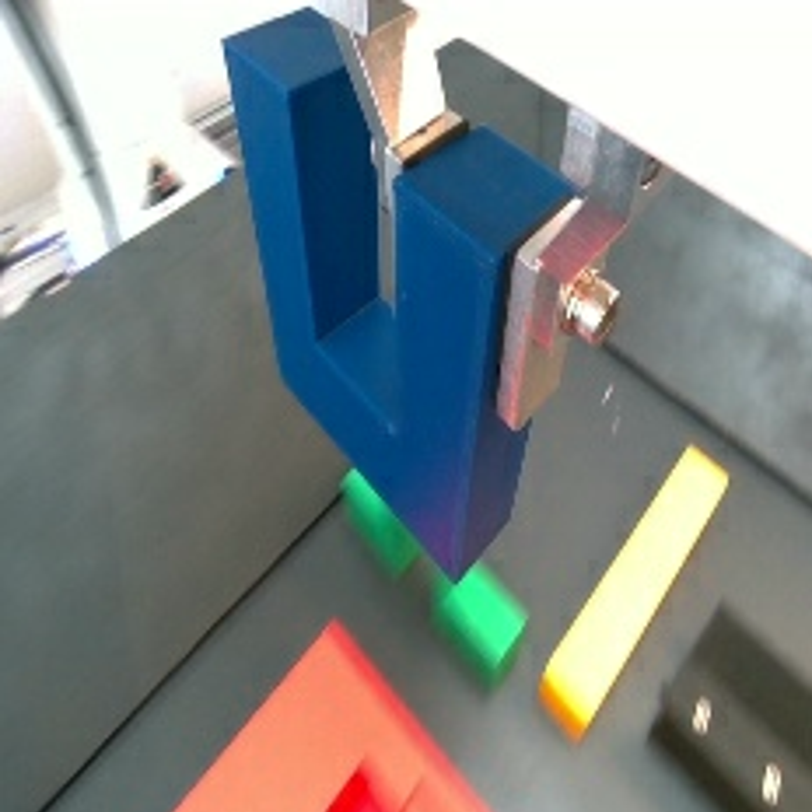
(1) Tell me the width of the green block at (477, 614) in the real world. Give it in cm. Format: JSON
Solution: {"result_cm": 5.0}
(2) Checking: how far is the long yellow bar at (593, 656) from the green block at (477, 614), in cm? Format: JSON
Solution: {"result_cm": 8.1}
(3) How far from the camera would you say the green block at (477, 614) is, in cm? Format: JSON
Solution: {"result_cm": 37.9}
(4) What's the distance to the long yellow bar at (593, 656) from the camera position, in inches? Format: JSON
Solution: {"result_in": 14.7}
